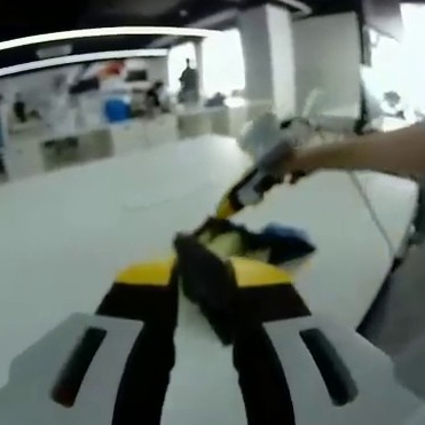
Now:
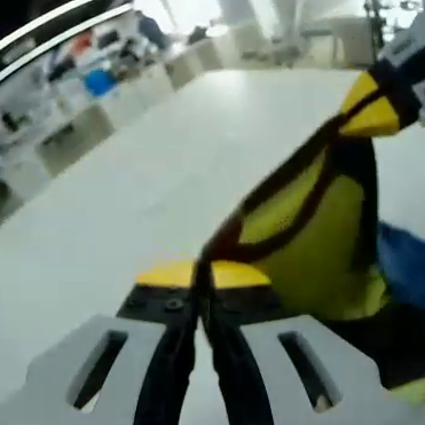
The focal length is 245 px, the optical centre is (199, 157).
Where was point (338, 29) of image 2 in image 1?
[339, 127]
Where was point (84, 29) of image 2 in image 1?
[118, 57]
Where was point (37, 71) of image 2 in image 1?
[61, 77]
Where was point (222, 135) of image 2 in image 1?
[201, 179]
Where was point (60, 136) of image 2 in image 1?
[62, 145]
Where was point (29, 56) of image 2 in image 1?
[60, 60]
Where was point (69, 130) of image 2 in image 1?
[73, 143]
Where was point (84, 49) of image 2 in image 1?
[111, 76]
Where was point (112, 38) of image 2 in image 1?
[140, 76]
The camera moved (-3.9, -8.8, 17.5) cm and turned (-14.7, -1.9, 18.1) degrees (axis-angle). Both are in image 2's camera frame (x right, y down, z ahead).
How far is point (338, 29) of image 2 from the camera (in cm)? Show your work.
In image 1: (339, 127)
Lens distortion: too large to triangulate
Depth by eye ≈ 175.3 cm
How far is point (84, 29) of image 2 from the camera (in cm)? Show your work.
In image 1: (118, 57)
Lens distortion: too large to triangulate
Depth by eye ≈ 534.8 cm
